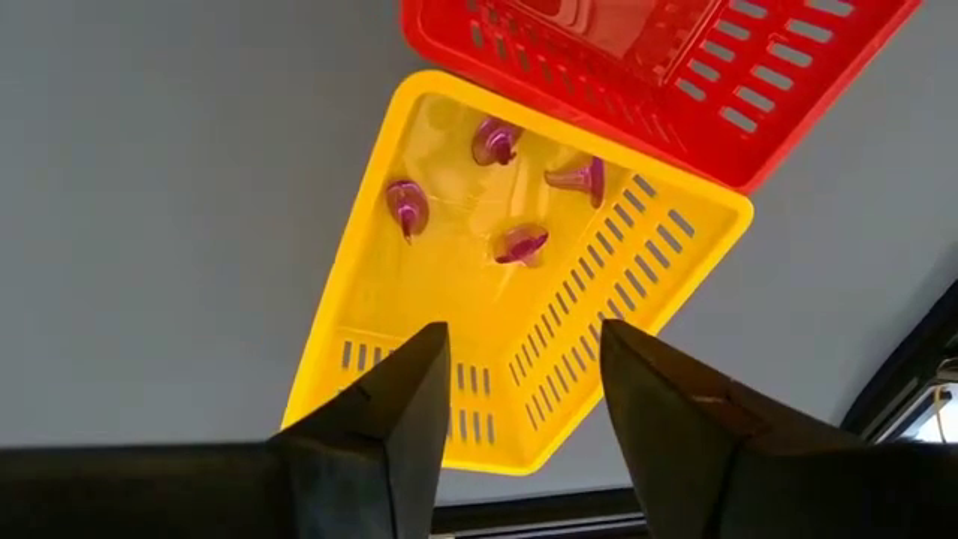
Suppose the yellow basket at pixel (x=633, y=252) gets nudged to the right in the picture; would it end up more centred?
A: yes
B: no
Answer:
B
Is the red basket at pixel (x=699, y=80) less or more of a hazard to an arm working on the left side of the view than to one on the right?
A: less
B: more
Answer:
A
